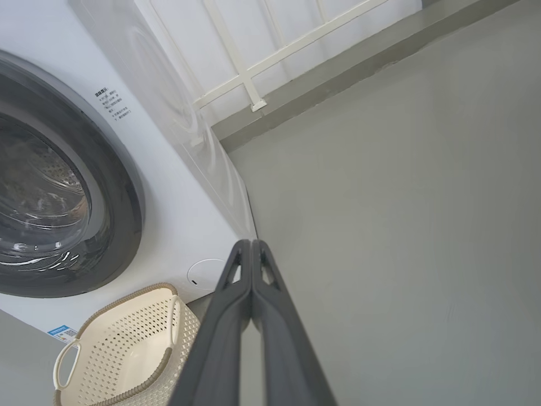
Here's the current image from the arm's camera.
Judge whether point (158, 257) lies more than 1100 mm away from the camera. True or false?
false
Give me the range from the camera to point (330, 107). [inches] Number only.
44
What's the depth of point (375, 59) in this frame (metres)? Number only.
1.15
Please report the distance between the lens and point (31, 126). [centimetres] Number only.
36
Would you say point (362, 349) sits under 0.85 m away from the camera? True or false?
true
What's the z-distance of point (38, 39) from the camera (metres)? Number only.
0.31
